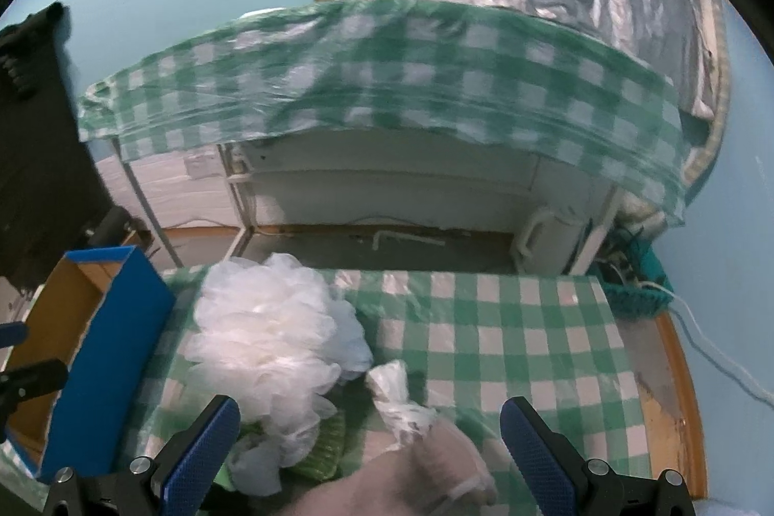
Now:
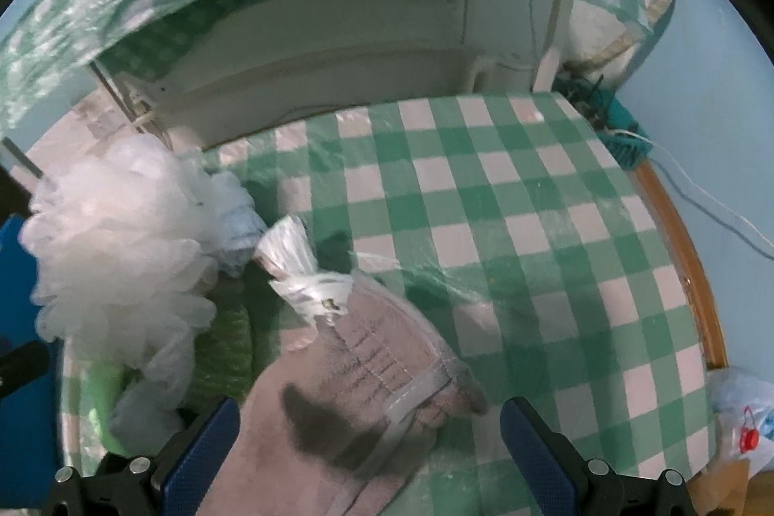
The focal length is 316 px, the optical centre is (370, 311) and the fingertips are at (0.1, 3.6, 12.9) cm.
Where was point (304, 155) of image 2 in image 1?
[402, 303]
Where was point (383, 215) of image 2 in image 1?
[450, 365]
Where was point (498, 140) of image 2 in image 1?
[541, 318]
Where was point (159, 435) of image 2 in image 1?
[273, 484]
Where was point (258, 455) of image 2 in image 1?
[353, 508]
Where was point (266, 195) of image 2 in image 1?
[370, 327]
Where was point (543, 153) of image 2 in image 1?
[570, 333]
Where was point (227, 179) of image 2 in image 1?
[349, 310]
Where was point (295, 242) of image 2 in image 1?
[398, 379]
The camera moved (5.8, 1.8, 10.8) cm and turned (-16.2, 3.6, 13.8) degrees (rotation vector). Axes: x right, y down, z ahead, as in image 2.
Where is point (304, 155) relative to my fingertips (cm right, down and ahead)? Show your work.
Match in image 1: (402, 303)
Lens distortion: too large to triangulate
Depth by eye: about 25.1 cm
Right of the camera: about -5.9 cm
Down from the camera: about -13.7 cm
Offset = (right, down, depth) - fingertips = (-5.9, -13.7, 25.1) - (0.1, 3.6, 12.9) = (-6.0, -17.3, 12.2) cm
Between the fingers? no
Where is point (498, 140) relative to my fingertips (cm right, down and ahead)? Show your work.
Match in image 1: (541, 318)
Lens distortion: too large to triangulate
Depth by eye: about 24.2 cm
Right of the camera: about 11.7 cm
Down from the camera: about -15.6 cm
Offset = (right, down, depth) - fingertips = (11.7, -15.6, 24.2) - (0.1, 3.6, 12.9) = (11.6, -19.2, 11.3) cm
Between the fingers? no
